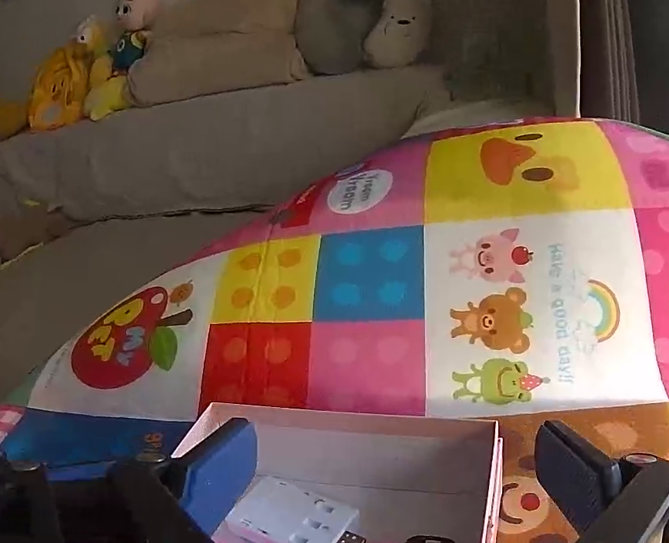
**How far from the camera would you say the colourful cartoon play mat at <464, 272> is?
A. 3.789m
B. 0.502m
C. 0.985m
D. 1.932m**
B

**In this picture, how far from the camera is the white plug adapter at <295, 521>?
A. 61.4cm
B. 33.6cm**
B

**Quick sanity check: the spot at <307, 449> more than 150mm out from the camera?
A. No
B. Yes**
B

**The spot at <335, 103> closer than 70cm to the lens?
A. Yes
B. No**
B

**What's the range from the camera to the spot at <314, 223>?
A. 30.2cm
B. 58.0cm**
B

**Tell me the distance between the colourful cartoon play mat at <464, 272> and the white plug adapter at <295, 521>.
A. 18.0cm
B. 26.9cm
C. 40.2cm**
B

